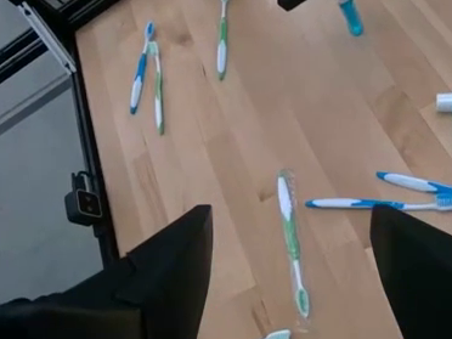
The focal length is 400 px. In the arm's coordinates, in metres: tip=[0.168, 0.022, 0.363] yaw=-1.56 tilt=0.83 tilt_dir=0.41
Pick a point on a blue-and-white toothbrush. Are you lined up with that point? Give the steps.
Blue-and-white toothbrush: pixel (448, 202)
Where the gripper would land if lowered vertically: (402, 292)
Error right in the image ≈ 0.062 m
Error up in the image ≈ 0.094 m
Image right, in the arm's axes = (cos(yaw), sin(yaw)) = (cos(-1.56), sin(-1.56)) = (0.011, -1.000)
Image up, in the arm's axes = (-sin(yaw), cos(yaw)) = (1.000, 0.011)
Move = error right × image right + error up × image up = 0.062 × (0.011, -1.000) + 0.094 × (1.000, 0.011) = (0.095, -0.061) m
New position = tip + move = (0.168, 0.022) + (0.095, -0.061) = (0.263, -0.039) m
Distance to move = √(0.095² + (-0.061)²) = 0.113 m
Lined up (within 0.02 m)? 0.113 ≥ 0.02, so no
